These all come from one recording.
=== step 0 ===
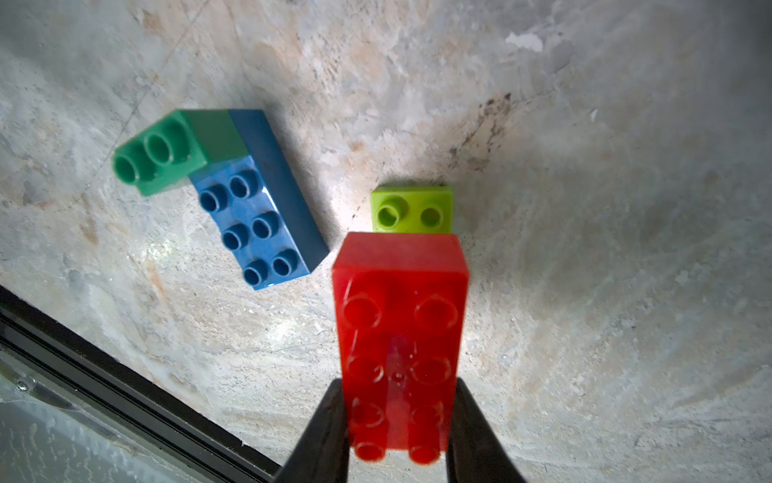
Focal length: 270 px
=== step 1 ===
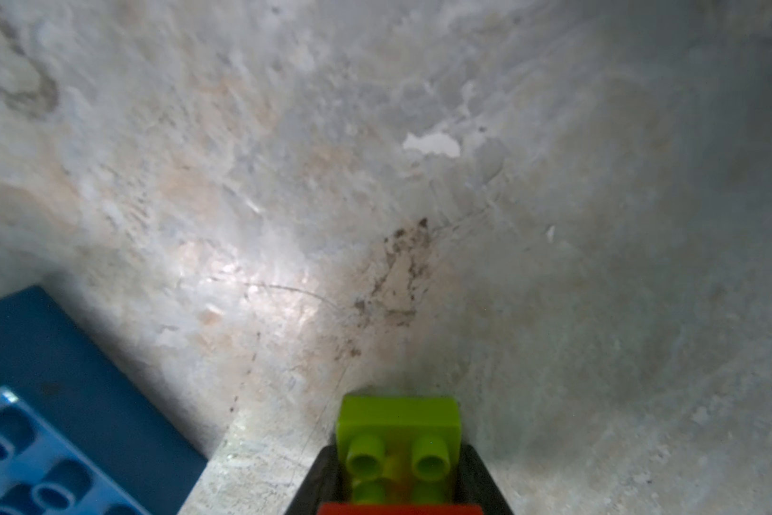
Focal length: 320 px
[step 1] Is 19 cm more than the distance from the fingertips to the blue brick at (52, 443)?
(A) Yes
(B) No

(A)

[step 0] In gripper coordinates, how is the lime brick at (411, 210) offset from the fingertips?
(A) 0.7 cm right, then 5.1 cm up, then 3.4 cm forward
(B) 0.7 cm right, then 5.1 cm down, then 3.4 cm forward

(A)

